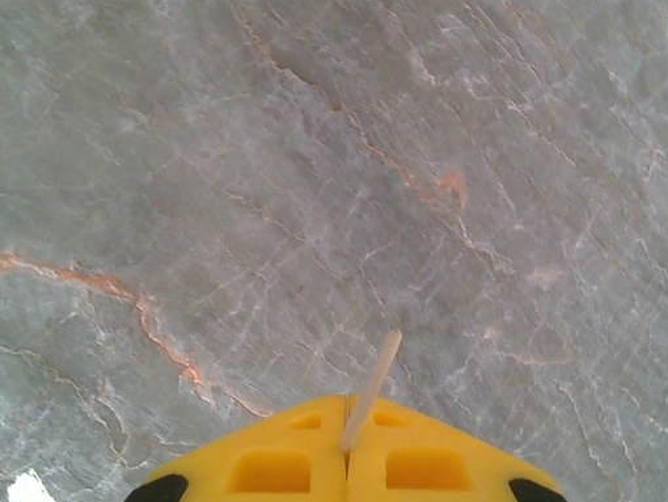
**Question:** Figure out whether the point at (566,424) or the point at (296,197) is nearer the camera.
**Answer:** point at (296,197)

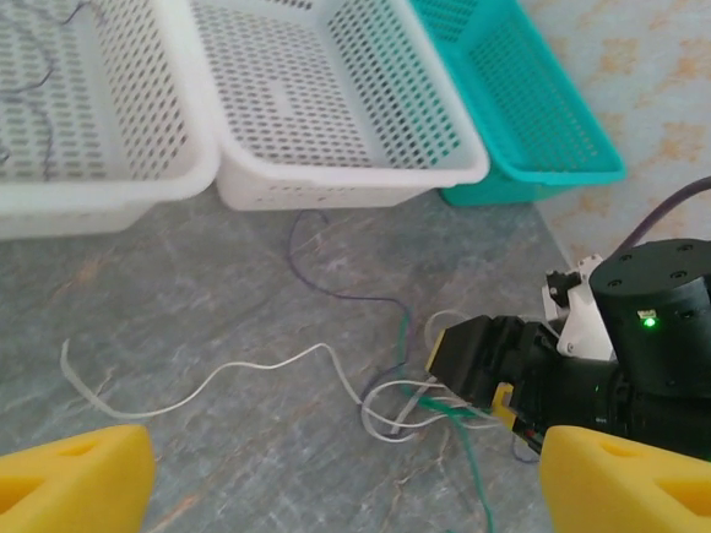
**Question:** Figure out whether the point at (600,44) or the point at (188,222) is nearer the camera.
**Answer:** point at (188,222)

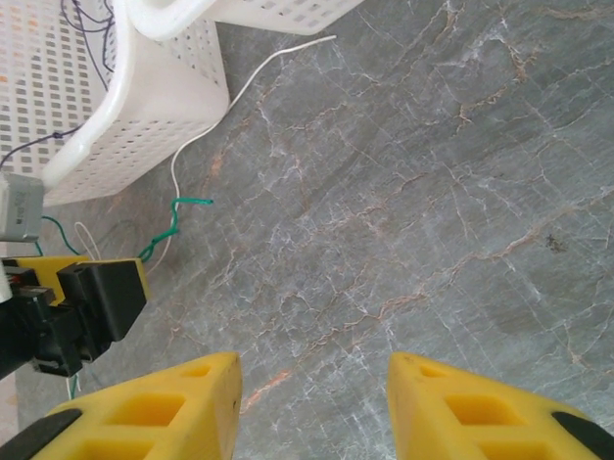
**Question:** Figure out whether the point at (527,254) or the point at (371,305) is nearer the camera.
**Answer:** point at (527,254)

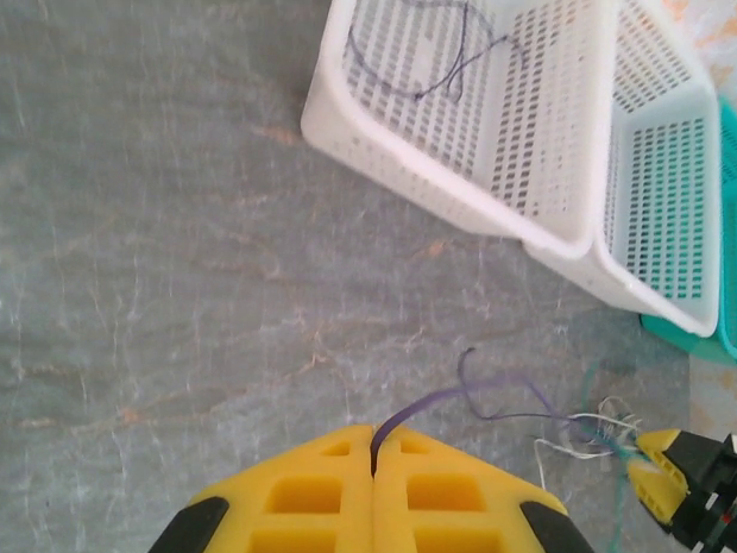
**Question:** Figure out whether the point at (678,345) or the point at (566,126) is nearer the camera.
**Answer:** point at (566,126)

